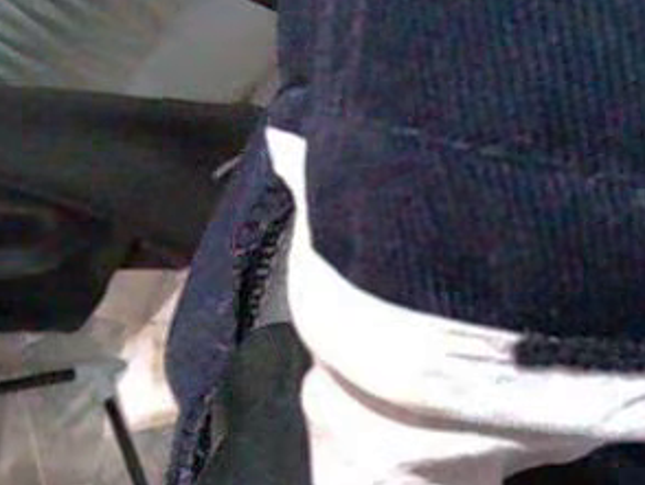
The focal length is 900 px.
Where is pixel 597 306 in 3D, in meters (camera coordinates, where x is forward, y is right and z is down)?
(0.053, 0.016, 0.004)

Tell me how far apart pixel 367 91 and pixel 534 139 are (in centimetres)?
1.1

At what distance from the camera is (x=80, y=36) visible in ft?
2.433

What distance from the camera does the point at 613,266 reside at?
53 millimetres

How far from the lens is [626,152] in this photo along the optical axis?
5.3 cm

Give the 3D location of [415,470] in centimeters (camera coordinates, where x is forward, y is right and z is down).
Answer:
(5.5, 0.6, 1.4)

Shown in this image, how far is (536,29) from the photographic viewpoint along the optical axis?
0.176 ft

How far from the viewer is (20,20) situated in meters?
0.717

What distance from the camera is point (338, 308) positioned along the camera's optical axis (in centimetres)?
5.6

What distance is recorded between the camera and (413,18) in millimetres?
56

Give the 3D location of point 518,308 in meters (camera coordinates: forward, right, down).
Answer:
(0.054, 0.012, 0.004)

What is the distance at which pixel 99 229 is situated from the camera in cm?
57.1

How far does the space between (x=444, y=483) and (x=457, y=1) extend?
30mm

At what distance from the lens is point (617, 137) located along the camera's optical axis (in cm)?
5.3
